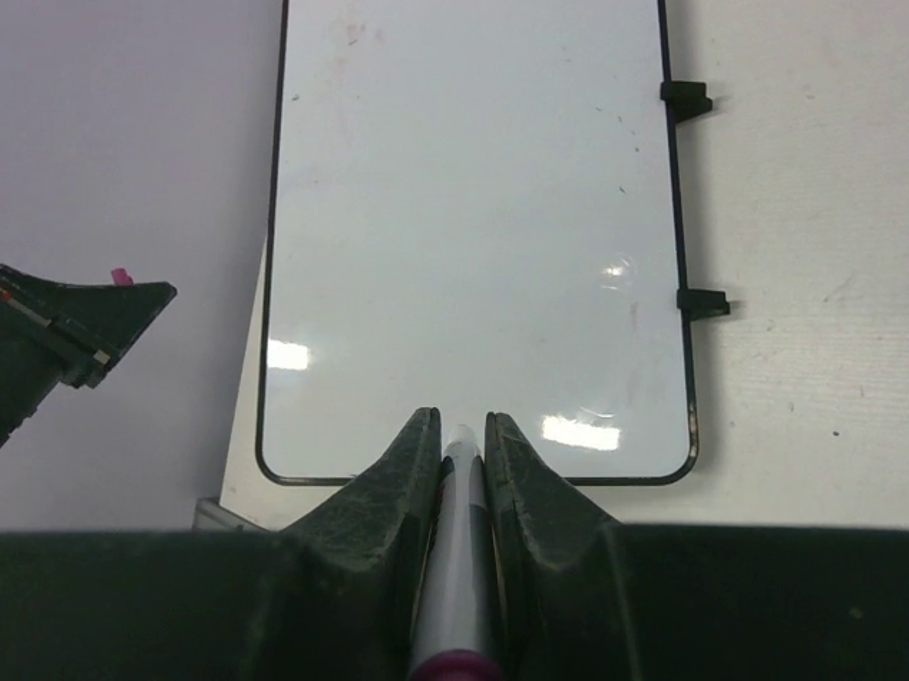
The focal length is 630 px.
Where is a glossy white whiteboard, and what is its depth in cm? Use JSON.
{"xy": [472, 275], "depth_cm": 43.6}
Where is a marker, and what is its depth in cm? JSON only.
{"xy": [455, 653], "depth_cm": 6.7}
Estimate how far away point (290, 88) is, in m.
0.488
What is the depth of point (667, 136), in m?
0.432
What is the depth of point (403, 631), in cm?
6.7
